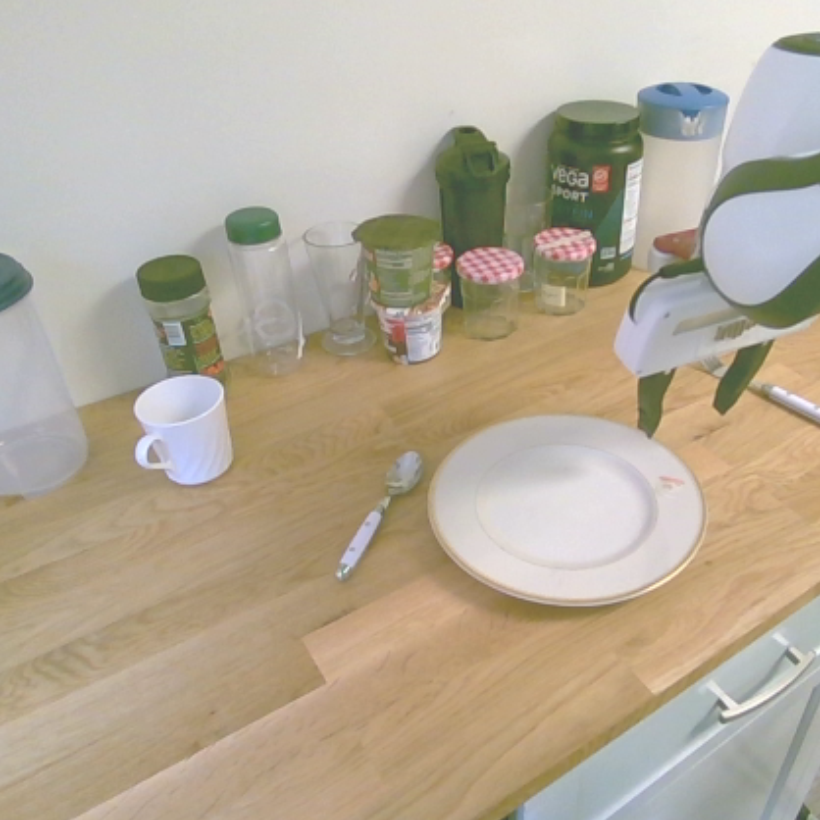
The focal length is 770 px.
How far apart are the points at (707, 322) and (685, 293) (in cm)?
4.7
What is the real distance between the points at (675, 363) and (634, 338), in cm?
5.4
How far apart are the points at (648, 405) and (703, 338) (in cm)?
8.9
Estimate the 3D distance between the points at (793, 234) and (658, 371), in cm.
23.6
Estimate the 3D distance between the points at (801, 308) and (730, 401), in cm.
29.9
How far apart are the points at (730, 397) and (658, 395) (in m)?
0.103
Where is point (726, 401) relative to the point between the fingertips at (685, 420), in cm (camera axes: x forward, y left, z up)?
0.0, -3.9, 1.9
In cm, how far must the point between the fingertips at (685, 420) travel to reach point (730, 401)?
4.6
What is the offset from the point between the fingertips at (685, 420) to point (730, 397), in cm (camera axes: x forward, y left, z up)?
-0.7, -4.1, 2.2
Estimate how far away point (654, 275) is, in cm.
58.0
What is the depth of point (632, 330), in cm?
61.0
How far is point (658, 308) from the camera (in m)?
0.586
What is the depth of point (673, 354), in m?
0.629
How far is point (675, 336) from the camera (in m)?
0.614
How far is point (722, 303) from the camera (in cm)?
61.1
